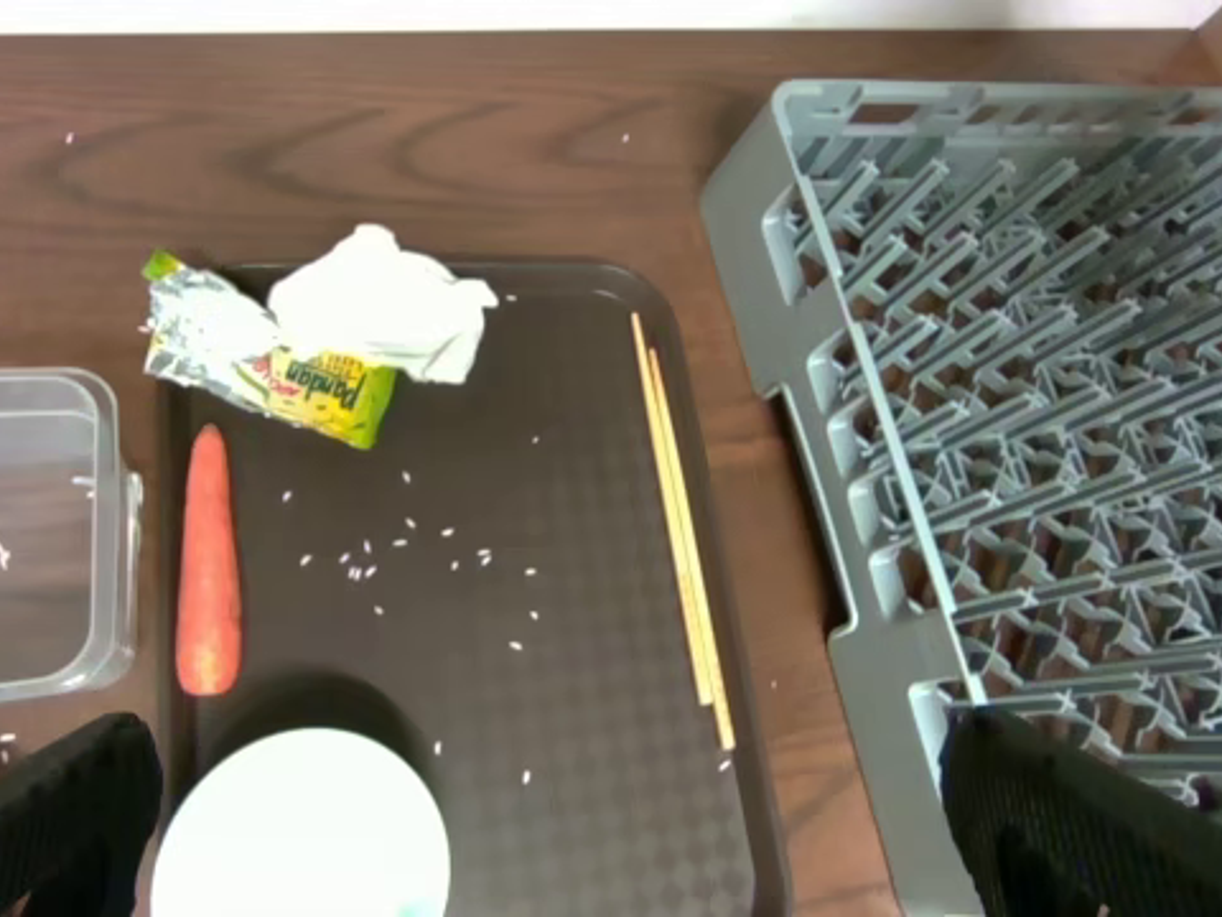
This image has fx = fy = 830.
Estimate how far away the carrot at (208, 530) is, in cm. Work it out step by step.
True size ~ 13.5 cm
Edge pixels: (208, 426), (208, 694)
Size in pixels = 694 - 426 = 268 px
Depth = focal length * true size / size in pixels = 830 * 13.5 / 268 = 41.8 cm
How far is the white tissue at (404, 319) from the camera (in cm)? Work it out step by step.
True size ~ 10.8 cm
Edge pixels: (294, 273), (475, 349)
Size in pixels = sqrt((475 - 294)**2 + (349 - 273)**2) = 196 px
Depth = focal length * true size / size in pixels = 830 * 10.8 / 196 = 45.7 cm
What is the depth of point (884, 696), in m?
0.446
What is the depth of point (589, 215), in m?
0.550
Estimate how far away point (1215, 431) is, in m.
0.594
